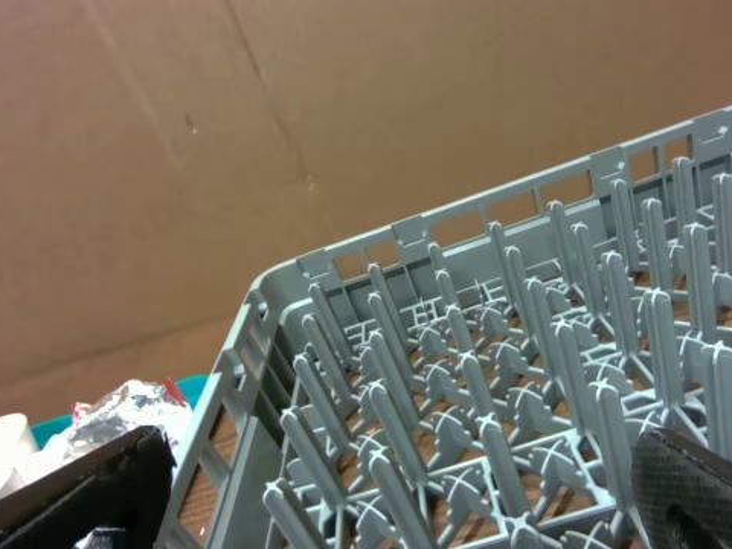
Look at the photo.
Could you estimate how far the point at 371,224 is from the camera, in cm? Around 61.3 cm.
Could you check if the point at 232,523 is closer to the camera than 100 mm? no
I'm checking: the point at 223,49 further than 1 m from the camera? no
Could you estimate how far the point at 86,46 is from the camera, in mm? Maybe 558 mm.
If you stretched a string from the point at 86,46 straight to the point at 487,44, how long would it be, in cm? ~43.6 cm
